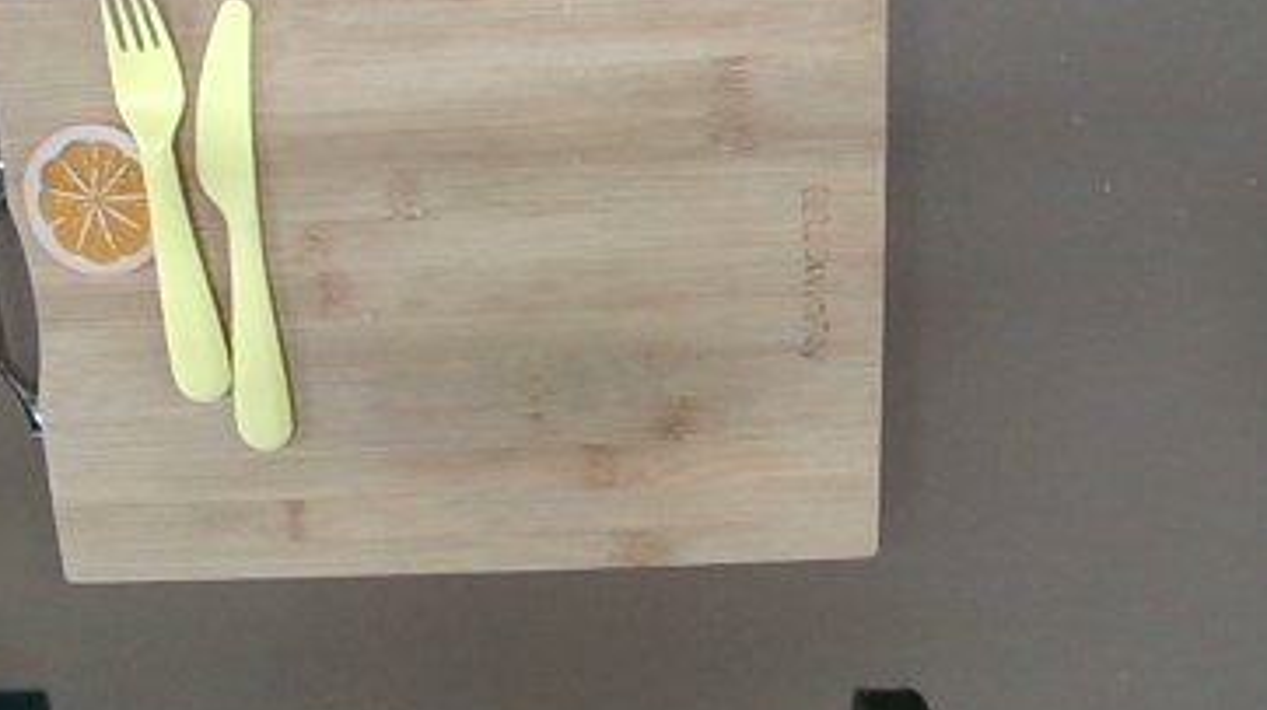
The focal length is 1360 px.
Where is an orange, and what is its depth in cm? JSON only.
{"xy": [82, 176], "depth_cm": 50.5}
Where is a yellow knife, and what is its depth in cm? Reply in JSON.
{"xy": [229, 61], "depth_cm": 49.5}
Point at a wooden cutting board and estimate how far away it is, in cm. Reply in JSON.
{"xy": [579, 194], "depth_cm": 50.7}
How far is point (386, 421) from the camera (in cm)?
53.1
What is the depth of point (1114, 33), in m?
0.50
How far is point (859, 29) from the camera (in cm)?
49.0
